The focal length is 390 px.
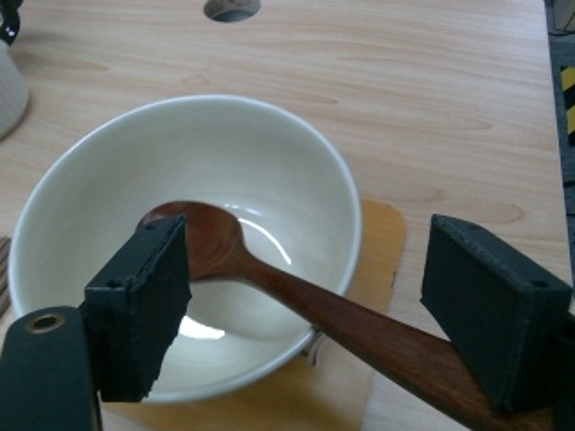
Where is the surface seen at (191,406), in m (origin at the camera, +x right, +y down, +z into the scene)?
(-0.040, 0.080, 0.161)

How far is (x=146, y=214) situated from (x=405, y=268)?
5.08 inches

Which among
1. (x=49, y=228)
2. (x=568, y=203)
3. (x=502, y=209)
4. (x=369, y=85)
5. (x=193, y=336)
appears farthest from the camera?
(x=568, y=203)

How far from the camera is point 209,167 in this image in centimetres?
18.8

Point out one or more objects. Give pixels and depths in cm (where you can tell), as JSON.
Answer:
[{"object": "white bowl", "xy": [99, 180], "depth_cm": 16.3}, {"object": "wooden spoon", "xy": [299, 297]}]

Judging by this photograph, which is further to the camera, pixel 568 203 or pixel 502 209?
pixel 568 203

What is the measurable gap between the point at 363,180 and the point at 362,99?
0.069 m

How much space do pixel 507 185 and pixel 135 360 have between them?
219 millimetres

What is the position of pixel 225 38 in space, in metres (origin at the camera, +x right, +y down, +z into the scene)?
(-0.049, -0.141, 0.307)

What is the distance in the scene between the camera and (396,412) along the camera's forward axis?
0.530 ft

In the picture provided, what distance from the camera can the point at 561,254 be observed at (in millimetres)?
199

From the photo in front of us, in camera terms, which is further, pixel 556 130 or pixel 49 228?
pixel 556 130

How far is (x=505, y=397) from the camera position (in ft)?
0.224

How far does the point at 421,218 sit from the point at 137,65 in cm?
23.4

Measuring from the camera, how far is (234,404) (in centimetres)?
16.1

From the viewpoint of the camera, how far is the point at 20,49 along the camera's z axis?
30.9 cm

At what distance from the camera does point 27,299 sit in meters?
0.121

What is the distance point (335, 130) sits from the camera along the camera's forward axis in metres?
0.250
